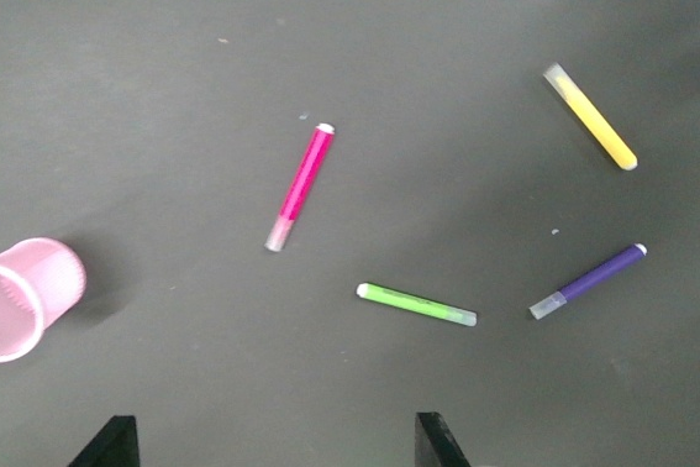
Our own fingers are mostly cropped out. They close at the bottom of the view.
the pink marker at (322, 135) horizontal offset from tool tip ... Right: 1 in
forward gap from the jaw tips along the gripper's axis to the pink marker ... 12 in
